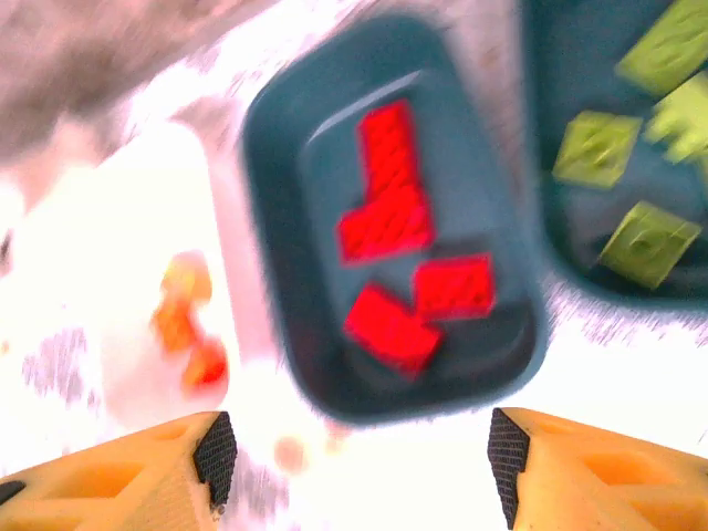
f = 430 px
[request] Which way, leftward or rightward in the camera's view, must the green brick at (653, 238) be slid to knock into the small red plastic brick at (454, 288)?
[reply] Leftward
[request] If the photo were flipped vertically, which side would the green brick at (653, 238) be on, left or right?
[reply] Right
